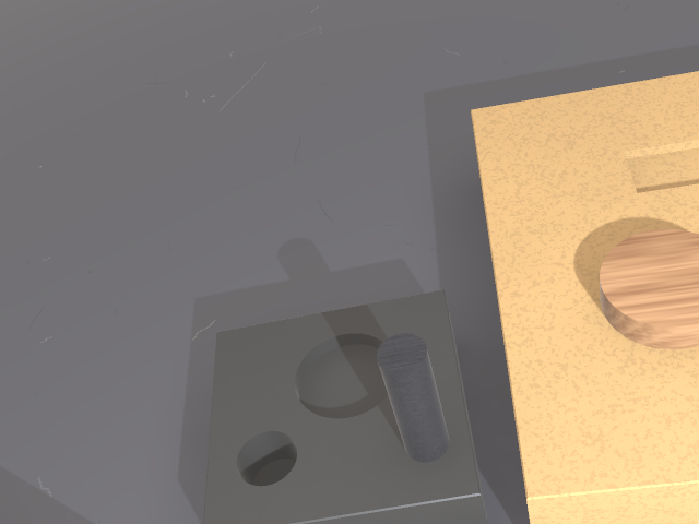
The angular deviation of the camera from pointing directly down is 46°.
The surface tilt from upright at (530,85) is 90°.
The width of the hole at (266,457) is 2 centimeters.
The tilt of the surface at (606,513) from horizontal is 90°.
